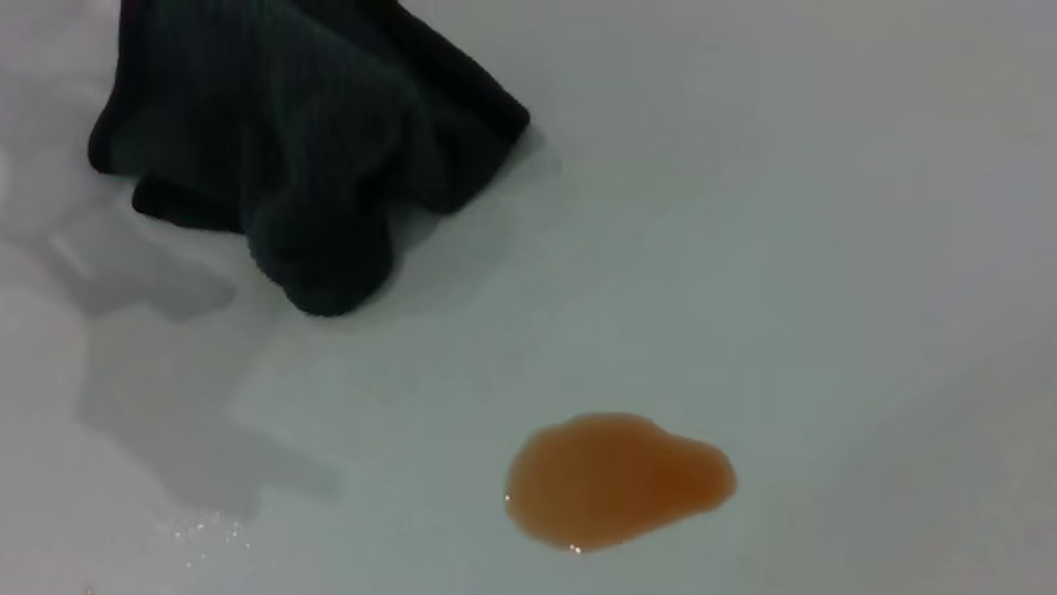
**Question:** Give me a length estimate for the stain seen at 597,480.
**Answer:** roughly 4.5 cm

